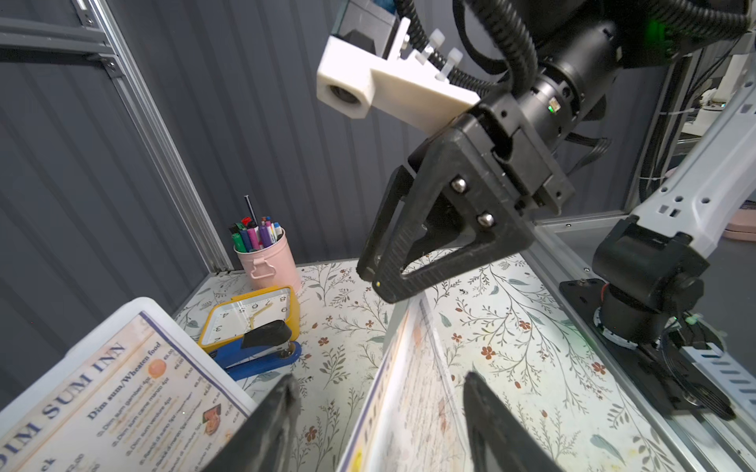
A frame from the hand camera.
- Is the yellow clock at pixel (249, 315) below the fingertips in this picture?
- no
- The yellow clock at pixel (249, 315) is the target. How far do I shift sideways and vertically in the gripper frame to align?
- left 22.1 cm, down 23.4 cm
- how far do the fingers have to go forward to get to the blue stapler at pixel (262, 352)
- about 21.5 cm
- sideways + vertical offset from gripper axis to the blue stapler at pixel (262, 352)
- left 17.1 cm, down 23.4 cm
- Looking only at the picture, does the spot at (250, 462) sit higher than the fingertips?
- no
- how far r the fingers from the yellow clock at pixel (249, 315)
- about 43.2 cm
